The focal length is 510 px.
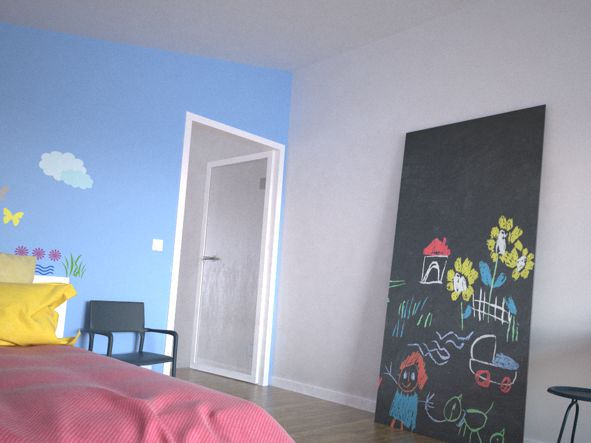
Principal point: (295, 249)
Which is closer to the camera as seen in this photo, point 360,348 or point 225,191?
point 360,348

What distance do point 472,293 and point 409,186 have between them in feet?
2.96

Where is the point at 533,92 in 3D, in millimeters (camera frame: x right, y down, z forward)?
(1439, -953, 3089)

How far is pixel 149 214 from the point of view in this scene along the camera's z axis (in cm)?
367

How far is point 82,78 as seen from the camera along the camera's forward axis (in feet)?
11.0

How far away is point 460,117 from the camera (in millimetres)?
3422

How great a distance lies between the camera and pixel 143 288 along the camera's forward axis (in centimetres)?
363

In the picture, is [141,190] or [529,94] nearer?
[529,94]

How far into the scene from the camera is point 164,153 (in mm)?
3754

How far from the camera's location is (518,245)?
116 inches

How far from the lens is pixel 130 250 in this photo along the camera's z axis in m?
3.56

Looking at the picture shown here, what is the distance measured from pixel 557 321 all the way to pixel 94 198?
2.94 meters

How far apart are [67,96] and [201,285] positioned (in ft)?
7.53

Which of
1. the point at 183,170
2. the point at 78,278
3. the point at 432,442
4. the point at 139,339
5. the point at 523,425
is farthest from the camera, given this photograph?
the point at 183,170

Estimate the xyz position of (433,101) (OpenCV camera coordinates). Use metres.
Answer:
(0.97, -1.04, 3.59)

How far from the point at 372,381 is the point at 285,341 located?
953mm

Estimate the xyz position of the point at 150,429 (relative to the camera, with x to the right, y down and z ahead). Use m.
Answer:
(-0.39, 0.48, 1.36)

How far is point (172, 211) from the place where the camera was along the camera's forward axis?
3798 mm

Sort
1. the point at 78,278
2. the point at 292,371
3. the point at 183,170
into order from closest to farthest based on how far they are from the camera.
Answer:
the point at 78,278
the point at 183,170
the point at 292,371

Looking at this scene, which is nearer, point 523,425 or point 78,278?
point 523,425

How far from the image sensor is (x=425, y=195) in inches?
136

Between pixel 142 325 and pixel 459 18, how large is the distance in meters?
3.04

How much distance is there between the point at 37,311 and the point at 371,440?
6.26 feet
